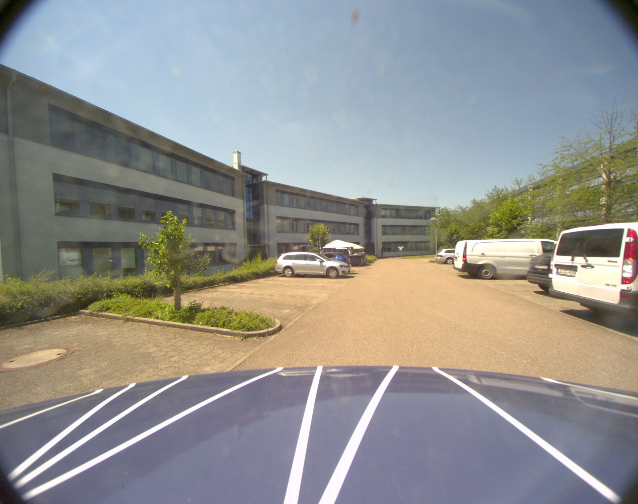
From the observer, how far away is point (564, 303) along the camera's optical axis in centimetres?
463

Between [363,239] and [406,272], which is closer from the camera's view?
[406,272]

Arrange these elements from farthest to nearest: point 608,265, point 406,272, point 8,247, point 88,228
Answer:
point 406,272
point 88,228
point 8,247
point 608,265

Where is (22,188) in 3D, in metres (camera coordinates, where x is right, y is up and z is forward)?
(-12.80, 2.84, 9.62)

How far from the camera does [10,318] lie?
4503mm

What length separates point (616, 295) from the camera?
12.0 ft

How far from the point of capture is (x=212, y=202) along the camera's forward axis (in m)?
19.1

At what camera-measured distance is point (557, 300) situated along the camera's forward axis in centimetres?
475

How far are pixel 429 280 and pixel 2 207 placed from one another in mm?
19053

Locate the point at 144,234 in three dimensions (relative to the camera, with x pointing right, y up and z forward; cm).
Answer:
(-1112, 128, 1415)

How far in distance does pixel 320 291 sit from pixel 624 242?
7.66 meters

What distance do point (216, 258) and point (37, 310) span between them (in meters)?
15.2

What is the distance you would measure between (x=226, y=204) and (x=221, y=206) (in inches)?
26.7

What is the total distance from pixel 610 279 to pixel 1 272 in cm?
1870

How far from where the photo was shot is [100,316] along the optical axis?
5241 mm

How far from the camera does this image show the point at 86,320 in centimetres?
518

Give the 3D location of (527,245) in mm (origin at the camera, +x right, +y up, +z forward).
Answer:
(9151, 378, 9896)

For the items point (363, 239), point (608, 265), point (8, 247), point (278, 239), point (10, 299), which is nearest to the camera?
point (608, 265)

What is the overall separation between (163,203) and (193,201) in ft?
7.39

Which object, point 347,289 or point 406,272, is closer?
point 347,289

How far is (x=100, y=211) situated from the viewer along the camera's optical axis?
12287 mm

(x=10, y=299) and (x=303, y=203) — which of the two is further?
(x=303, y=203)

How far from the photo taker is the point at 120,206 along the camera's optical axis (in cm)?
1316
